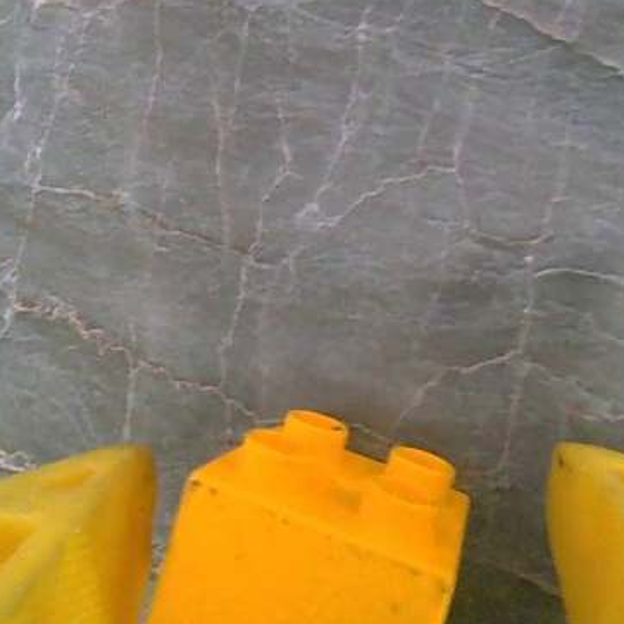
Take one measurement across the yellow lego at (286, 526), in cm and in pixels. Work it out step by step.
Physical size: about 3.6 cm
Endpoints: (174, 526), (464, 526)
Size in pixels = 464 - 174 = 290 px
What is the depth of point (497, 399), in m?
0.10
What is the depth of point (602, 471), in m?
0.08
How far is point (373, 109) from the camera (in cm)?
11.1
